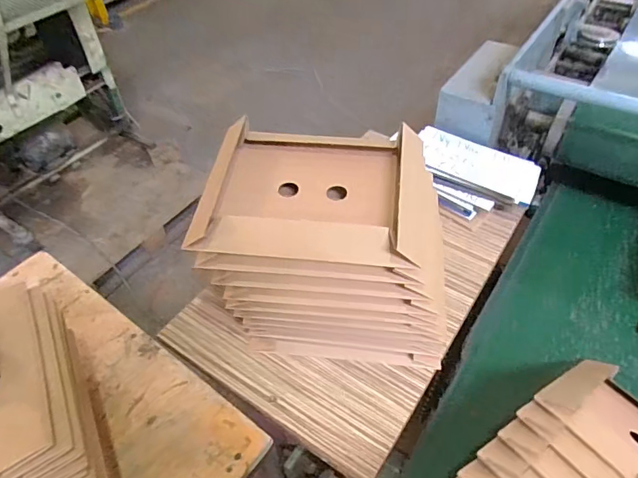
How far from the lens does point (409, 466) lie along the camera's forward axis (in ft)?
2.204

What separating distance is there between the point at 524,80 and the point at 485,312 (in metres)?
0.470

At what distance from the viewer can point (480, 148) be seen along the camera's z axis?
0.997 metres

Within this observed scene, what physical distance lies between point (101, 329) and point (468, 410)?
0.605 meters

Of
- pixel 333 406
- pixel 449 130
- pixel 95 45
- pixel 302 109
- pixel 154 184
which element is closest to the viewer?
pixel 333 406

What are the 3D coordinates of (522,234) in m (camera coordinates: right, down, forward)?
(0.445, -0.011, 1.012)

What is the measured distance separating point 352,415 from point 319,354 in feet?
0.377

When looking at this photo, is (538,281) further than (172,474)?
Yes

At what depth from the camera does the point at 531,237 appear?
100.1 cm

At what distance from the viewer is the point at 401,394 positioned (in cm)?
70.3

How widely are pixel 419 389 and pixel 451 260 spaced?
0.280 metres

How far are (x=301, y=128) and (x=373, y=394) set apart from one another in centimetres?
187.3

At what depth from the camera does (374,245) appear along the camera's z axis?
23.48 inches

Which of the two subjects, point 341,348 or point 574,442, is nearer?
point 574,442

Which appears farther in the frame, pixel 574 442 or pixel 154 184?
pixel 154 184

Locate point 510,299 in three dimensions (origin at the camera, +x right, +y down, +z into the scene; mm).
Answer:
(365, 114, 882)

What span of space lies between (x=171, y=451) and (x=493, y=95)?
864mm

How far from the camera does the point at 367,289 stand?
2.127ft

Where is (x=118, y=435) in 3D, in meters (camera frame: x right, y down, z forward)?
(-0.286, 0.281, 0.666)

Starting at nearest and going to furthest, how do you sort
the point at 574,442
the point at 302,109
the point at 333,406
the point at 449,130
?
the point at 574,442, the point at 333,406, the point at 449,130, the point at 302,109

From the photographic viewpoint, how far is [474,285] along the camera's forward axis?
33.40 inches

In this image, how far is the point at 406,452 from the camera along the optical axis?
2.286ft

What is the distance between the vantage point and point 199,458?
0.631 m
